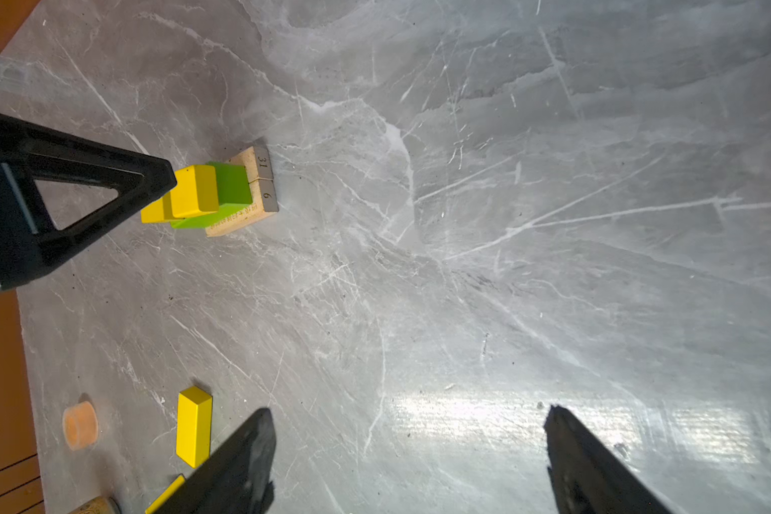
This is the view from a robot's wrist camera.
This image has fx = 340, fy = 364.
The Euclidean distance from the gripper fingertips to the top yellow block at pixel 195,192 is 8.1 in.
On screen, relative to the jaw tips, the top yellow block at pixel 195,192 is higher.
